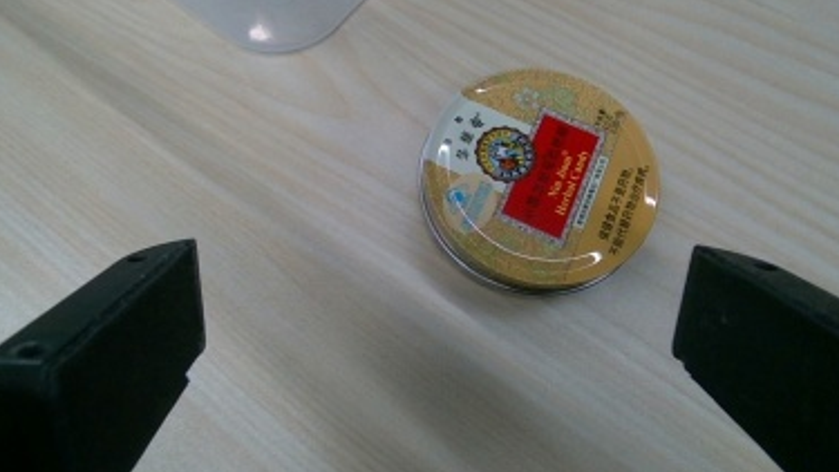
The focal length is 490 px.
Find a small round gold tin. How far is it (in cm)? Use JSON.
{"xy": [535, 180], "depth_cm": 14.2}
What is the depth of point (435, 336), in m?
0.15
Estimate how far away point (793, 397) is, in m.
0.07
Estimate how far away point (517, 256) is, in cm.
13.5
